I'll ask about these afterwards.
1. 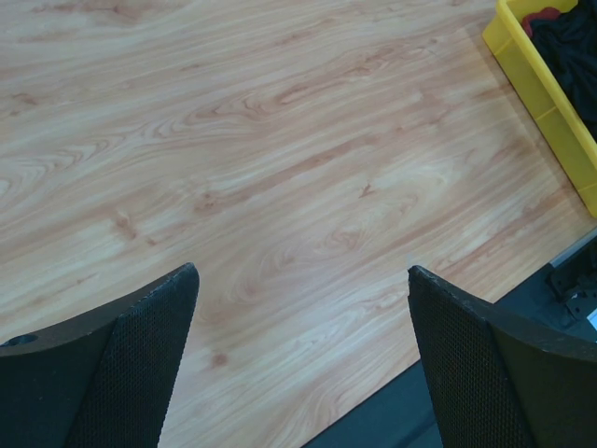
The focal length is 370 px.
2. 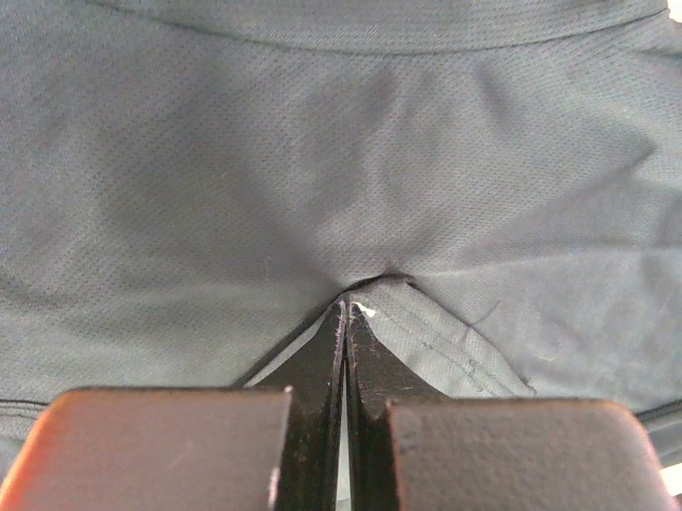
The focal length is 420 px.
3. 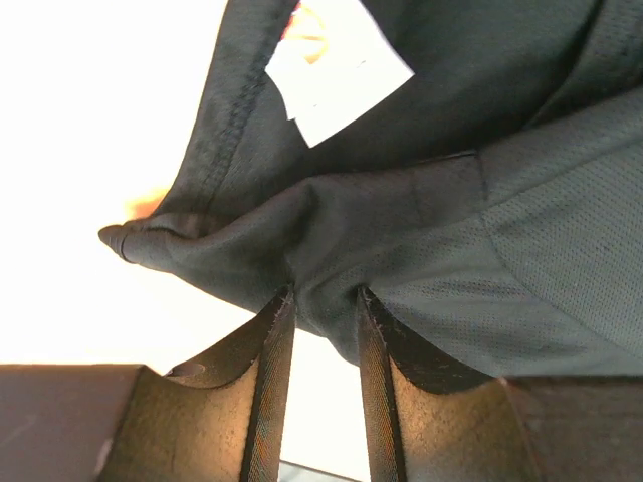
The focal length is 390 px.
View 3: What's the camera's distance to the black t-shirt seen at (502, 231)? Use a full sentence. The picture puts the black t-shirt seen at (502, 231) at a depth of 11 cm.
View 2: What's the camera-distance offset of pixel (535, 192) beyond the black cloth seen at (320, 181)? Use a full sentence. With the black cloth seen at (320, 181) set to zero depth, pixel (535, 192) sits at 3 cm.
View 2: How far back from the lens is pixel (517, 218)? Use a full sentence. The estimated depth of pixel (517, 218) from the camera is 15 cm.
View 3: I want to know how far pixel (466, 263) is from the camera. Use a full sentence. Along the camera's viewing axis, pixel (466, 263) is 12 cm out.
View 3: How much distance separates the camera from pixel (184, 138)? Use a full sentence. From the look of it, pixel (184, 138) is 11 cm from the camera.
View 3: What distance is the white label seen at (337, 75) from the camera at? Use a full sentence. The distance from the camera to the white label seen at (337, 75) is 10 cm.
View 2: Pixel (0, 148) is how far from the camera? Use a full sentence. The depth at pixel (0, 148) is 9 cm.
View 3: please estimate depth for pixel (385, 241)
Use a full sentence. Pixel (385, 241) sits 12 cm from the camera.
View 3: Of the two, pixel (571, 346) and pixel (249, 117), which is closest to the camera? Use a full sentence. From the camera's viewpoint, the closer of pixel (571, 346) and pixel (249, 117) is pixel (249, 117).
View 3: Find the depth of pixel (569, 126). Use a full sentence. The estimated depth of pixel (569, 126) from the camera is 9 cm.
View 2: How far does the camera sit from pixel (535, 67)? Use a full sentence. Seen from the camera, pixel (535, 67) lies at a depth of 12 cm.
